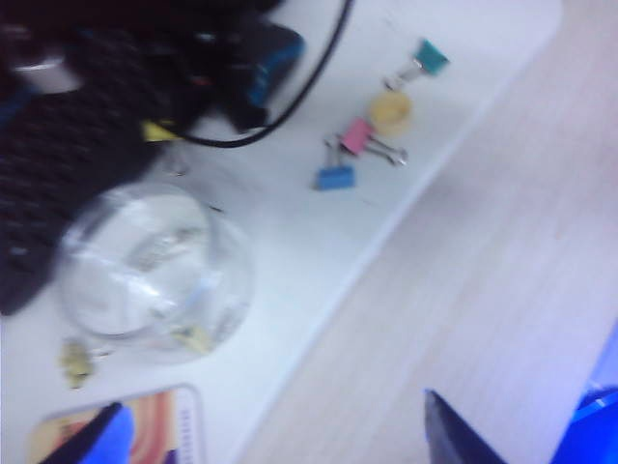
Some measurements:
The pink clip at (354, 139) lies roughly twenty-six centimetres from the fingertips.
